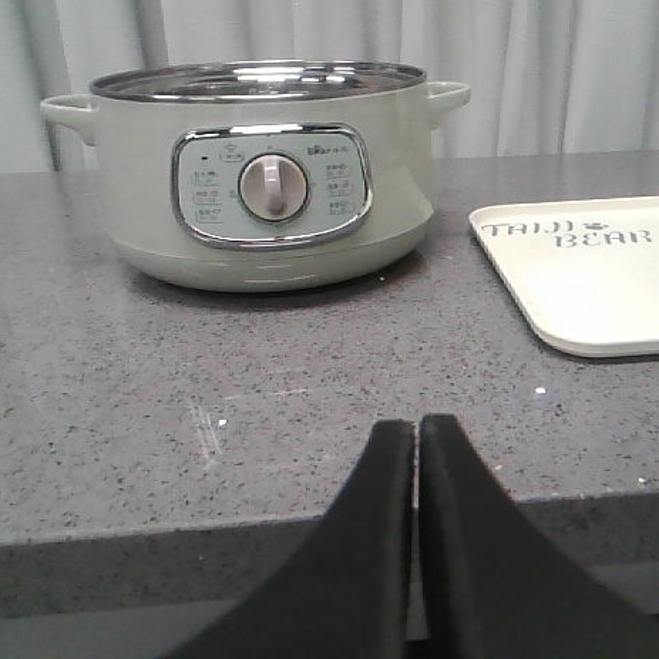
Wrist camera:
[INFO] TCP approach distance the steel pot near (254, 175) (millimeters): 311
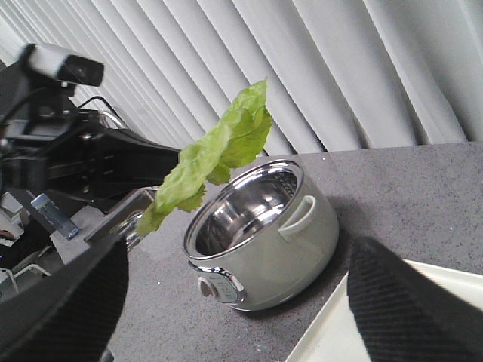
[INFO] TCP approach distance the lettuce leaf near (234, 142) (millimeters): 153
